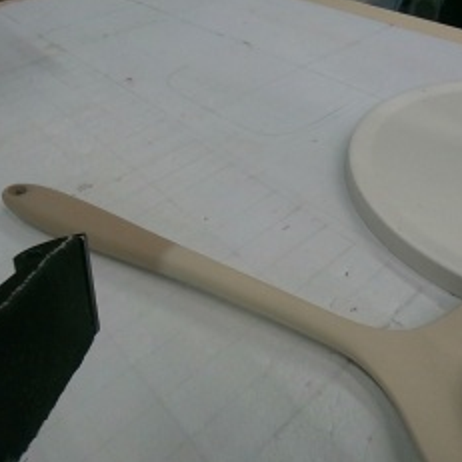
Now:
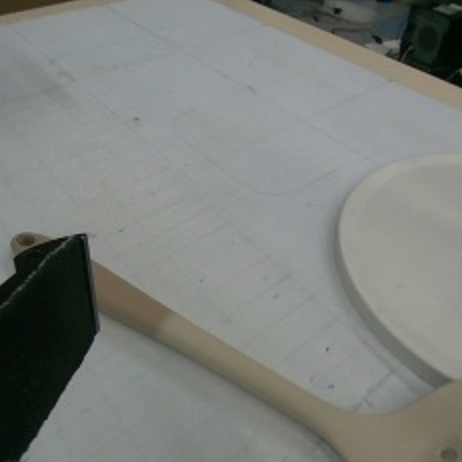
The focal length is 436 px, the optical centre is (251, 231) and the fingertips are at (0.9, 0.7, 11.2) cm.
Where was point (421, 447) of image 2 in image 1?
[454, 360]
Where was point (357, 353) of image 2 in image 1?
[379, 275]
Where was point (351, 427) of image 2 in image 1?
[379, 345]
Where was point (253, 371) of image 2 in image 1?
[267, 296]
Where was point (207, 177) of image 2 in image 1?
[205, 124]
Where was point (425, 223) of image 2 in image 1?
[441, 146]
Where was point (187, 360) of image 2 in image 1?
[196, 296]
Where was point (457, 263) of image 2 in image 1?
out of view
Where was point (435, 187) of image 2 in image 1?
[448, 112]
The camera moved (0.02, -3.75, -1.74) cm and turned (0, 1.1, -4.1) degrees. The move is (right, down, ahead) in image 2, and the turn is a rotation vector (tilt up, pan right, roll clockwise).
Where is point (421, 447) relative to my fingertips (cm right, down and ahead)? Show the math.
Match in image 1: (454, 360)
Lens distortion: small
Without the rotation = (454, 360) rotated by (0, -1.1, 4.1) degrees = (434, 373)
Disparity in y = 373 - 447 = -74 px
Pixels from centre = 373 - 231 = 142 px
Depth = (focal length × move down - pixels from centre × move ahead) / disparity = (436 × (-3.75) - 142 × (-1.74)) / (-74) = (-1635 - (-247.08)) / (-74) = -1387.92 / (-74) = 18.8 cm
Right of the camera = (x - centre x) × depth / focal length = (421 - 251) × 18.8 / 436 = 7.3 cm
Down from the camera = (y - centre y) × depth / focal length = (447 - 231) × 18.8 / 436 = 9.3 cm
From the fingertips = (right, down, depth) - fingertips = (7.3, 9.3, 18.8) - (0.9, 0.7, 11.2) = (6.4, 8.6, 7.6) cm
Would closing now pinch that exact spot? no
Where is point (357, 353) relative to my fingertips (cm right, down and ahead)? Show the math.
Match in image 1: (379, 275)
Lens distortion: small
Without the rotation = (379, 275) rotated by (0, -1.1, 4.1) degrees = (367, 283)
Disparity in y = 283 - 353 = -70 px
Pixels from centre = 283 - 231 = 52 px
Depth = (focal length × move down - pixels from centre × move ahead) / disparity = (436 × (-3.75) - 52 × (-1.74)) / (-70) = (-1635 - (-90.48)) / (-70) = -1544.52 / (-70) = 22.1 cm
Right of the camera = (x - centre x) × depth / focal length = (357 - 251) × 22.1 / 436 = 5.4 cm
Down from the camera = (y - centre y) × depth / focal length = (353 - 231) × 22.1 / 436 = 6.2 cm
From the fingertips = (right, down, depth) - fingertips = (5.4, 6.2, 22.1) - (0.9, 0.7, 11.2) = (4.5, 5.5, 10.9) cm
Would closing now pinch that exact spot? no
